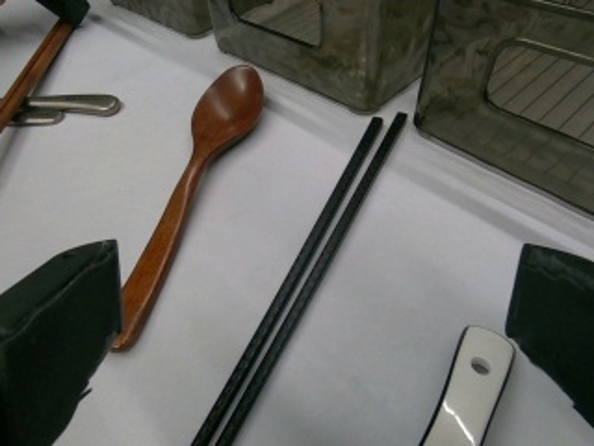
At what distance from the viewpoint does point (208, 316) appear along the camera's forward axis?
16.4cm

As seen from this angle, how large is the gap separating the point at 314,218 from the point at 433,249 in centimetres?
5.5

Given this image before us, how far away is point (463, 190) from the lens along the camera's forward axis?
0.198 m

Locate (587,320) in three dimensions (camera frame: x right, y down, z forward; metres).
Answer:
(0.050, 0.017, 0.073)

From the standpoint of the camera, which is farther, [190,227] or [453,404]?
[190,227]

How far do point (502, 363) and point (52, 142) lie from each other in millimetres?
273

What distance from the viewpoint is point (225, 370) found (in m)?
0.150

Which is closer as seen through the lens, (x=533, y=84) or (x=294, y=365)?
(x=294, y=365)

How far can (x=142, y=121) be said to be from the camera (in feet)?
0.844

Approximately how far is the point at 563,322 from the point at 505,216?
0.119 meters

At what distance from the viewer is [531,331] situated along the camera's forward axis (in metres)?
0.085

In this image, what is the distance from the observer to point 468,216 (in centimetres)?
18.7

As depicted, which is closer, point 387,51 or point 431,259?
point 431,259

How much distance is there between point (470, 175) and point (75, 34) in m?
0.362

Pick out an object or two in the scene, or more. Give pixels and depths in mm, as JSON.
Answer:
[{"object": "white glossy spoon handle", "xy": [463, 391], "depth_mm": 131}]

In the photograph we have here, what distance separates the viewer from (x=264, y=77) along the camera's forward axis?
277 millimetres

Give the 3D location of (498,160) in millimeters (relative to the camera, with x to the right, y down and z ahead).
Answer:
(96, -30, 199)

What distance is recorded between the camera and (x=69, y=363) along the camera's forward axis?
0.065m
